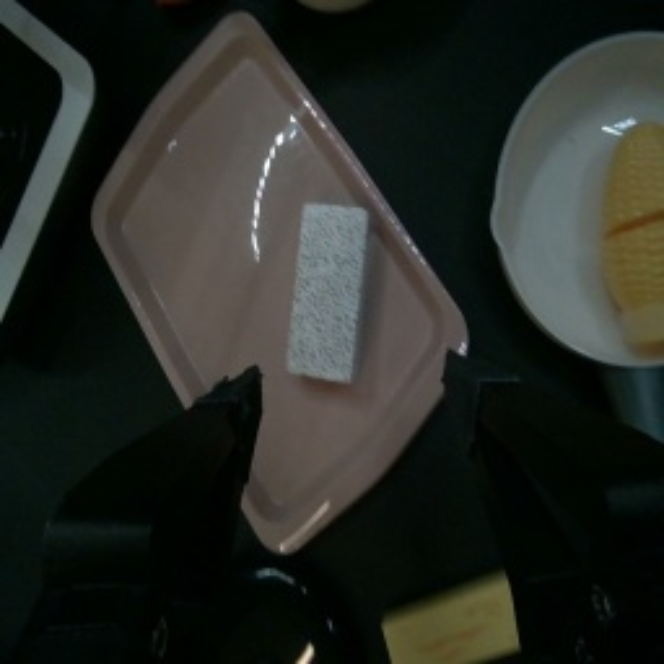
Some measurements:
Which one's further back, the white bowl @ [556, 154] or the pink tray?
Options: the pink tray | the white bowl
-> the pink tray
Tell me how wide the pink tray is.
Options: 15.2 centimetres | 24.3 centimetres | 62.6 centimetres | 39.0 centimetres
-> 15.2 centimetres
